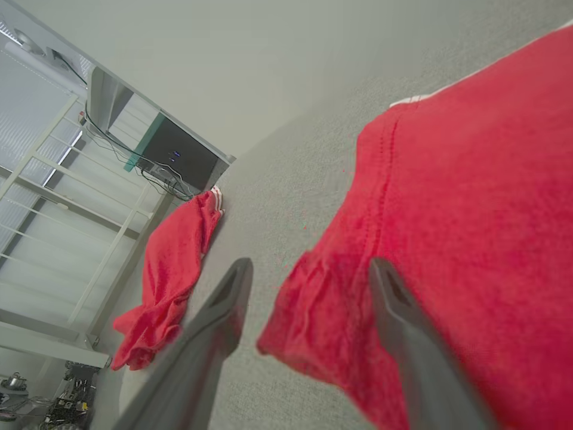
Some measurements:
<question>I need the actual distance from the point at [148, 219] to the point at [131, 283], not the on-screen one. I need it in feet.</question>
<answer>Just about 1.9 feet.</answer>
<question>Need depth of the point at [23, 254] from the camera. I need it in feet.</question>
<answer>7.5 feet.</answer>
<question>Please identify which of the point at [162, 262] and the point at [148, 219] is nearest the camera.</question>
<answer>The closer one is the point at [162, 262].</answer>
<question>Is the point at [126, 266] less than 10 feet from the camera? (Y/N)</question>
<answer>Y</answer>
